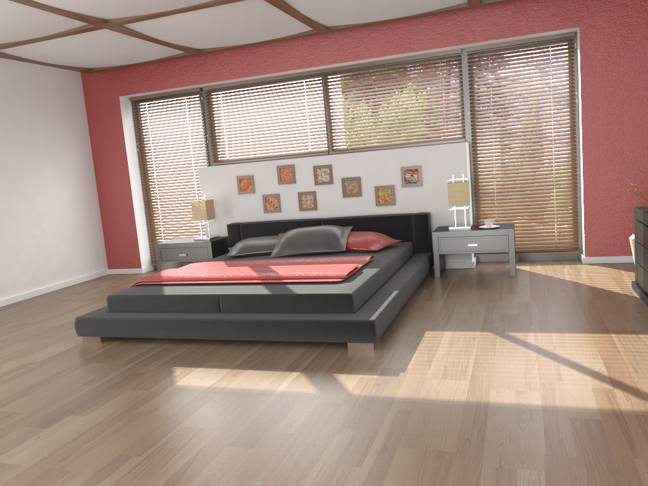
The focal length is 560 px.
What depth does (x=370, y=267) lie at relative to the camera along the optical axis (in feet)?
13.8

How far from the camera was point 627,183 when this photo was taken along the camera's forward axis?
4968mm

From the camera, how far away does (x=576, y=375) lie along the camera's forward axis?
8.78 ft

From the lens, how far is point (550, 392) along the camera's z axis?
252 cm

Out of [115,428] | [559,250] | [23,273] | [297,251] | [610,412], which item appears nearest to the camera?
[610,412]

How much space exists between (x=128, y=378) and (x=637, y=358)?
2.71 meters

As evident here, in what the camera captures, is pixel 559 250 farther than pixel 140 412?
Yes

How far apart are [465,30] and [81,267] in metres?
4.91

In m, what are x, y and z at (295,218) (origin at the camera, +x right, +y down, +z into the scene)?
(-0.30, -0.26, 5.94)

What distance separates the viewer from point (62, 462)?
2.26 meters

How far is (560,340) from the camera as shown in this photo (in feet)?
10.4

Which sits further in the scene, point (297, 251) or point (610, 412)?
point (297, 251)

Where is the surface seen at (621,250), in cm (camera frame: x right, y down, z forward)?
(269, 7, 506)

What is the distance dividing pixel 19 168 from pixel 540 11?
5.29 metres

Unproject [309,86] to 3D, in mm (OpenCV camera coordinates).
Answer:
(-153, -1681, 6022)

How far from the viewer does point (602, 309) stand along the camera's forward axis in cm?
370

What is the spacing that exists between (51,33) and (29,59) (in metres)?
1.06

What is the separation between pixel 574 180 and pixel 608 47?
1187 millimetres

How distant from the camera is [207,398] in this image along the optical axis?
2.78m

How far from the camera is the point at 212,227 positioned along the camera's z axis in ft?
20.6

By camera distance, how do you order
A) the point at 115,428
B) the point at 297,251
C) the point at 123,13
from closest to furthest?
the point at 115,428 < the point at 123,13 < the point at 297,251

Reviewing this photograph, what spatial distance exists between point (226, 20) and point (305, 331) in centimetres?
273

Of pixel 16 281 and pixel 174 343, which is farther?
pixel 16 281
